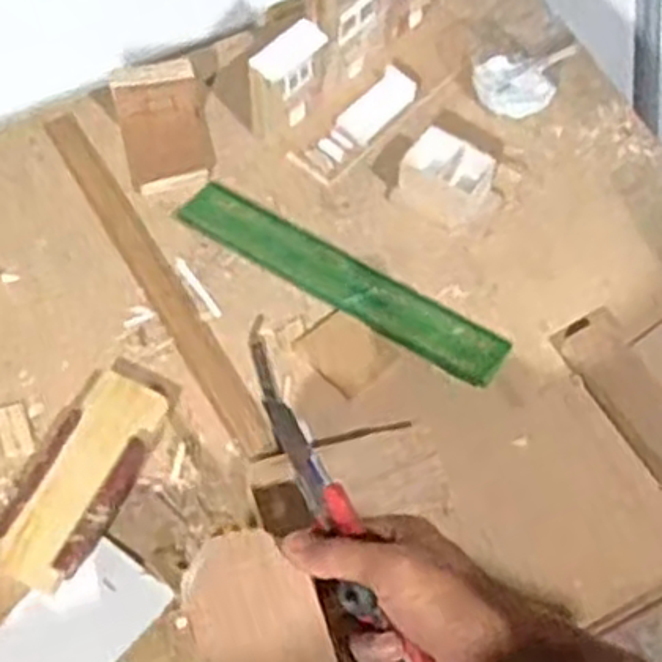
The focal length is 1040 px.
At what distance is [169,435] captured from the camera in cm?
69.0

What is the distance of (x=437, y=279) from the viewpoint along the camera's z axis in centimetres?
76.4

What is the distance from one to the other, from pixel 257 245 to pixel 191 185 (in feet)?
0.226

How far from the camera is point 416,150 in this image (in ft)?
2.576

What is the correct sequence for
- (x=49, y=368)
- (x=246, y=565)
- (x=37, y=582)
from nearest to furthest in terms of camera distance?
(x=246, y=565) < (x=37, y=582) < (x=49, y=368)

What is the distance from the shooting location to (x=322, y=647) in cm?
47.5

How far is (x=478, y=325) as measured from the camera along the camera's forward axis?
749 millimetres

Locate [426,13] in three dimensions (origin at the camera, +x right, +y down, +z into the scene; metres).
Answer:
(0.079, -0.261, 0.887)

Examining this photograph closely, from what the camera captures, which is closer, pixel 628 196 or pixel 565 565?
pixel 565 565

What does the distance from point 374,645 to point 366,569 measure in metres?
0.052

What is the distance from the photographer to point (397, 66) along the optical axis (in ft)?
2.836

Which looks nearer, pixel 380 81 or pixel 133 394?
pixel 133 394

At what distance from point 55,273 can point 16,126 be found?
146mm

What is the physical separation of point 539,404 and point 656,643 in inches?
35.81

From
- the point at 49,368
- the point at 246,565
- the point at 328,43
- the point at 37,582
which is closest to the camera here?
the point at 246,565

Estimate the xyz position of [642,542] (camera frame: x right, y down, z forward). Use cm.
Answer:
(20.4, 13.9, 67.1)

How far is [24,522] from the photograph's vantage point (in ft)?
2.056

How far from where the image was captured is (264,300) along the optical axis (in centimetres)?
74.5

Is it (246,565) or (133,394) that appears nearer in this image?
(246,565)

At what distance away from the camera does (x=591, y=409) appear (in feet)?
2.337

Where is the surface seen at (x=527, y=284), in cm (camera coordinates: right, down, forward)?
(14.4, -3.3, 76.8)

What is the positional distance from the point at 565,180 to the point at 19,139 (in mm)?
419

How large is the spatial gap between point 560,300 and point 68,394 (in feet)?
1.169
